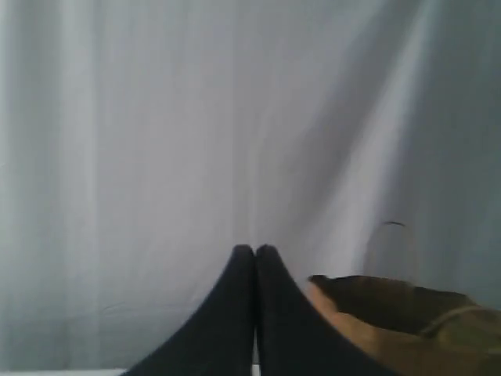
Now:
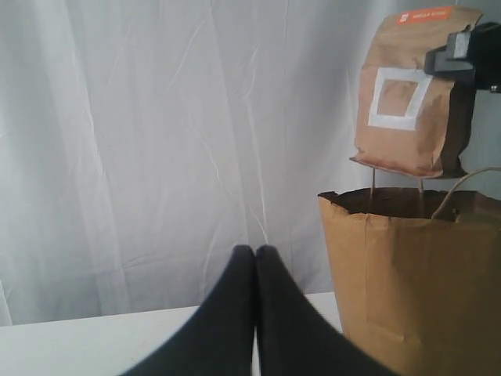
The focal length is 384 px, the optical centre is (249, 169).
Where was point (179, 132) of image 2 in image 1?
[174, 183]
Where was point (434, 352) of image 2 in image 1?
out of view
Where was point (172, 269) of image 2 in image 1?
[150, 321]
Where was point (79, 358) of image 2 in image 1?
out of view
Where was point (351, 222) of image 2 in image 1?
[339, 323]
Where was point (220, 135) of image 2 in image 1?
[214, 189]
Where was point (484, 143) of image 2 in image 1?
[474, 225]
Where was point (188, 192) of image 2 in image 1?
[175, 243]
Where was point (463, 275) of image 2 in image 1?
out of view
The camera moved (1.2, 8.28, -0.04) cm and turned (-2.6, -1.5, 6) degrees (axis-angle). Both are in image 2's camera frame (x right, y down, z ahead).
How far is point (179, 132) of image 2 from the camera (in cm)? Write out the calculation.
Same point in image 1: (174, 183)
Lens distortion: small
Without the rotation = (174, 183) rotated by (2.6, 1.5, -6) degrees = (185, 173)
Disparity in y = 173 - 132 = 41 px
Pixels from centre = 173 - 169 = 4 px
Depth = (focal length × move down - pixels from centre × move ahead) / disparity = (384 × 8.28 - 4 × (-0.04)) / 41 = (3179.52 - (-0.16)) / 41 = 3179.68 / 41 = 77.6 cm
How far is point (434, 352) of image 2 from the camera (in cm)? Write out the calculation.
Same point in image 1: out of view, so can't triangulate
Depth by eye ≈ 40.8 cm
